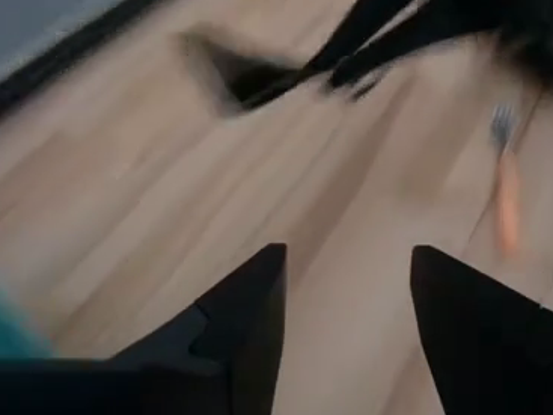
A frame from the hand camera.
> The orange handle near (508, 180) — how far ahead of the fingertips along the approach axis?
0.382 m
> is the gripper right of the orange handle near (508, 180)
Write 1 for yes and 0 for no.
0
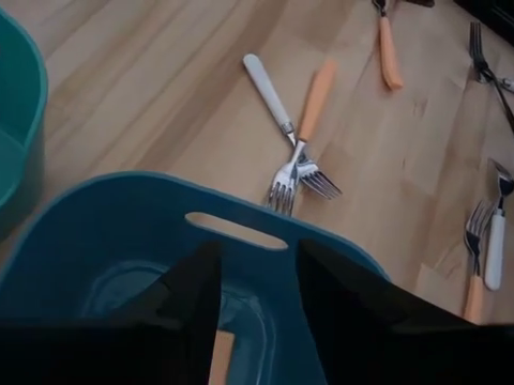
> The blue bin near (112, 233) — how far ahead of the fingertips along the approach axis?
0.090 m
> is the gripper right of the blue bin near (112, 233)
Write 1 for yes and 0 for no.
1
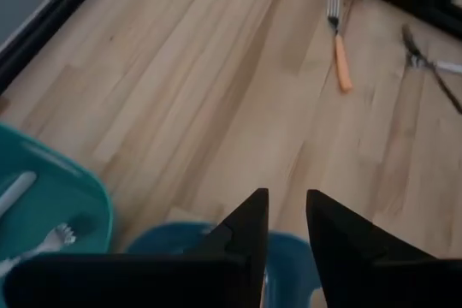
> The orange handle near (344, 76) — how far ahead of the fingertips along the approach axis?
0.396 m
> is the gripper right of the orange handle near (344, 76)
Write 1 for yes and 0 for no.
0
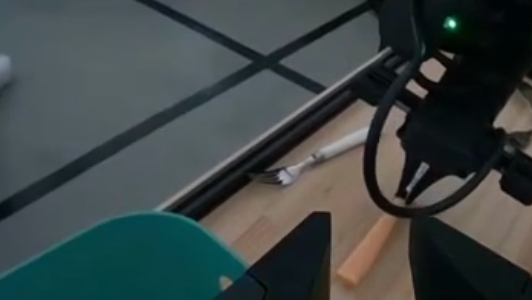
> The blue bin near (124, 279) — how far ahead of the fingertips along the approach axis?
0.152 m
> is the gripper right of the white-handled fork near (285, 175)
Write 1 for yes and 0 for no.
1
